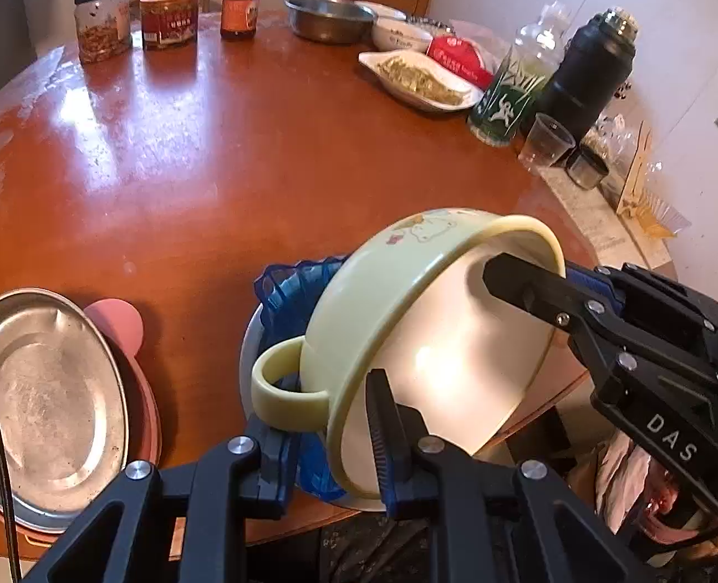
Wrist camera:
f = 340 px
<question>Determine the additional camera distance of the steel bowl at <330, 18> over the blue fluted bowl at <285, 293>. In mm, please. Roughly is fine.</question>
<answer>256</answer>
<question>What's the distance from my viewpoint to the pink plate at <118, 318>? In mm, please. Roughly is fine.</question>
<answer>159</answer>
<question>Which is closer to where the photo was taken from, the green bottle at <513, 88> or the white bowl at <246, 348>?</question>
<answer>white bowl</answer>
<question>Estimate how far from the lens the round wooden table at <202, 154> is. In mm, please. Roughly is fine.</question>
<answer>276</answer>
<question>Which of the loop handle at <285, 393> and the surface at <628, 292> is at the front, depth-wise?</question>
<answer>loop handle at <285, 393></answer>
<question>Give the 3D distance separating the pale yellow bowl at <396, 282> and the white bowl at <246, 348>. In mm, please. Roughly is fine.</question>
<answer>108</answer>
